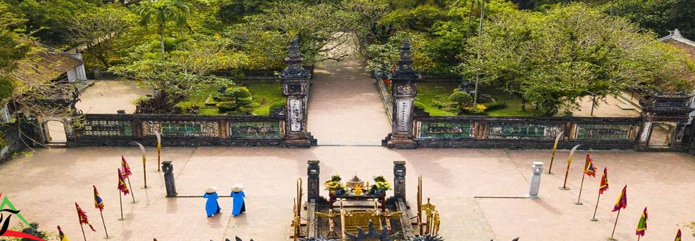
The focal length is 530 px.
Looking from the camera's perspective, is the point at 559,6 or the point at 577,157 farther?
the point at 559,6

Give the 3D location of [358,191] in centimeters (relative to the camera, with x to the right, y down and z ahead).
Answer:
(33, 206, 1538)

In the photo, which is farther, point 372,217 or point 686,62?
point 686,62

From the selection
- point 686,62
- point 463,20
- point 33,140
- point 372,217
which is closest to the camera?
point 372,217

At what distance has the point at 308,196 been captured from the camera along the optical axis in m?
16.0

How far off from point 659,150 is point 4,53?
76.4 feet

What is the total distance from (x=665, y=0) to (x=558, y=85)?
59.7 ft

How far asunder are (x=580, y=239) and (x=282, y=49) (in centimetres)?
2016

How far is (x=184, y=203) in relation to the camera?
16.6 m

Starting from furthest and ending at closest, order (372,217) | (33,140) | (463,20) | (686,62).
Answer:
1. (463,20)
2. (686,62)
3. (33,140)
4. (372,217)

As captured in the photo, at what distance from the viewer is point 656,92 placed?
2295cm

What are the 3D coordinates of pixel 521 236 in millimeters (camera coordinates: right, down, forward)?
(4886, 3252, 14750)

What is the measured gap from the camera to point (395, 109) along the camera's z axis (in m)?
21.1

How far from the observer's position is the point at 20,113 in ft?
67.3

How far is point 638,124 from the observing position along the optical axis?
21079 millimetres

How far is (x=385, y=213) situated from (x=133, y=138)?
38.8 ft

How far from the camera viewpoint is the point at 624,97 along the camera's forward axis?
30.7 meters

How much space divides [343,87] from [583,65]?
14703 millimetres

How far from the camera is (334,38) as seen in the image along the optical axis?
108 ft

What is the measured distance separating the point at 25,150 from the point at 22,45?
235 inches

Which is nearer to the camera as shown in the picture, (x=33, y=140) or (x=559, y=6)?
(x=33, y=140)

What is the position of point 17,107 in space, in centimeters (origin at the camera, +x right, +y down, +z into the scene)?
(-1441, -58, 2349)

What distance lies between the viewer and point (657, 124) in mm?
21185
